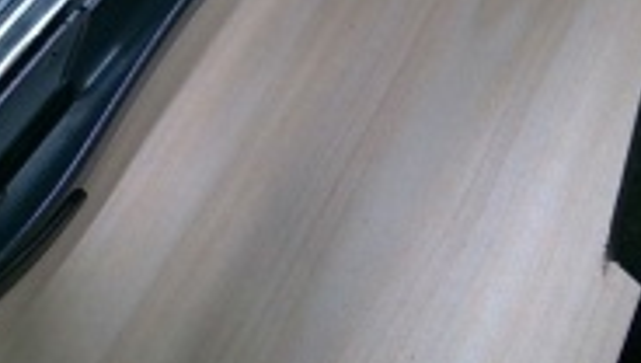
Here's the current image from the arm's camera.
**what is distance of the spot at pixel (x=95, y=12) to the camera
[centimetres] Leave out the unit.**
18.2

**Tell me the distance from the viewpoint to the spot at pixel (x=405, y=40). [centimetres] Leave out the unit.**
21.8

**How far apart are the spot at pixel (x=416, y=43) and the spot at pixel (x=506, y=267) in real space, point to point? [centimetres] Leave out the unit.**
6.5

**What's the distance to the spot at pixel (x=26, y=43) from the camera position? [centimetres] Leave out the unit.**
15.2

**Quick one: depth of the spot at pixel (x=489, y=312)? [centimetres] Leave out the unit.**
20.0

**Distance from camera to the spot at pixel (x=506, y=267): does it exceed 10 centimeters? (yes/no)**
Yes.

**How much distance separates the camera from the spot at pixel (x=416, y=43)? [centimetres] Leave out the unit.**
21.8

